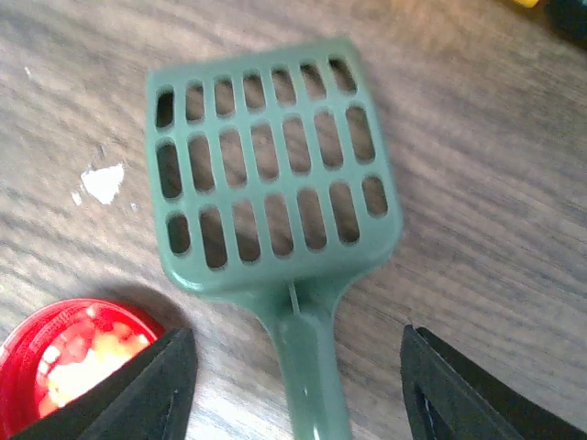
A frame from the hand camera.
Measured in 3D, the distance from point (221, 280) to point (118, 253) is 1.9 inches.
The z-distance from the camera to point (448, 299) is 5.2 inches.
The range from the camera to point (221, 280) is 4.7 inches.
